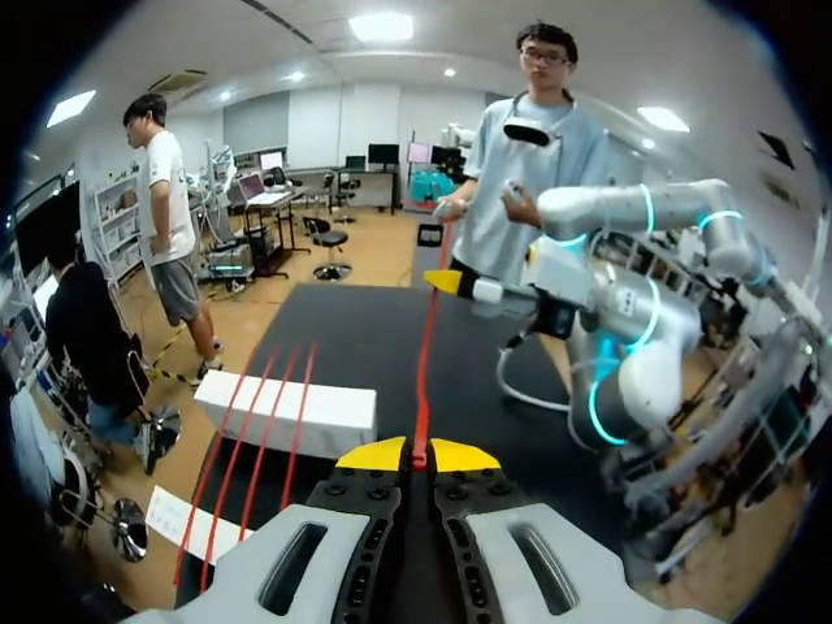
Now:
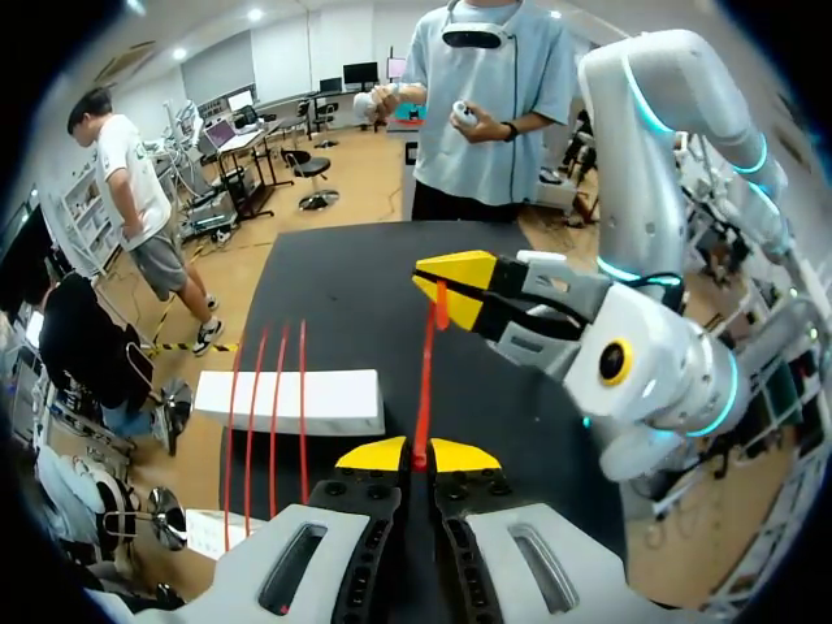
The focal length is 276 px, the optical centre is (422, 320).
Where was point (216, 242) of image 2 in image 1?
[230, 291]
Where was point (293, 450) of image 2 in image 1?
[280, 466]
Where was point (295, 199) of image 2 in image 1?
[310, 267]
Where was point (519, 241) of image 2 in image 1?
hidden
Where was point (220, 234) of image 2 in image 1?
[235, 284]
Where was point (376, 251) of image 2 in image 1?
[385, 309]
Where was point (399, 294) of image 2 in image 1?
[400, 345]
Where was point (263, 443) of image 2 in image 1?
[251, 455]
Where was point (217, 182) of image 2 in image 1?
[240, 234]
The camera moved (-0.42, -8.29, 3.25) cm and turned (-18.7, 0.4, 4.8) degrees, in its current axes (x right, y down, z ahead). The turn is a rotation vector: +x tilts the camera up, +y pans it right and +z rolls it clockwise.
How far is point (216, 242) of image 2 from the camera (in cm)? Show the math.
Match in image 1: (230, 291)
Lens distortion: too large to triangulate
Estimated depth: about 189.2 cm
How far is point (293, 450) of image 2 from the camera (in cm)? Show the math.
Match in image 1: (280, 466)
Lens distortion: too large to triangulate
Estimated depth: about 36.6 cm
